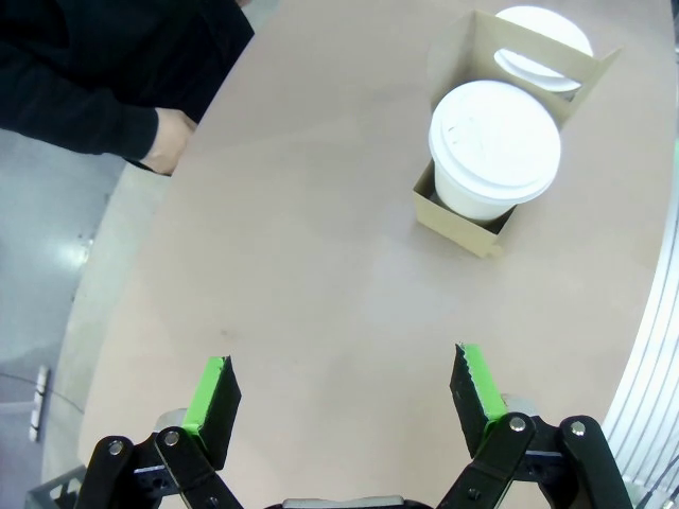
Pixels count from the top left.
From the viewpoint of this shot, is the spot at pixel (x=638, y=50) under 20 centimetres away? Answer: no
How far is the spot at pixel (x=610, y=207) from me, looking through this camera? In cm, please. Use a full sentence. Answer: The depth of the spot at pixel (x=610, y=207) is 36 centimetres.
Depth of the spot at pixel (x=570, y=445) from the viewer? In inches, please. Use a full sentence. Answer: The camera sees the spot at pixel (x=570, y=445) at a depth of 3 inches.
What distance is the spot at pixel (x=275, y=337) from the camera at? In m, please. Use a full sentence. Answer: Measured from the camera, the spot at pixel (x=275, y=337) is 0.41 metres away.
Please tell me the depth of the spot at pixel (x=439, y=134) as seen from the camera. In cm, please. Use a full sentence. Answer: Along the camera's viewing axis, the spot at pixel (x=439, y=134) is 23 centimetres out.
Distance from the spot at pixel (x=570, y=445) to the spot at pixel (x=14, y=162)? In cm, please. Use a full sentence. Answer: From the spot at pixel (x=14, y=162) to the spot at pixel (x=570, y=445) it is 305 centimetres.
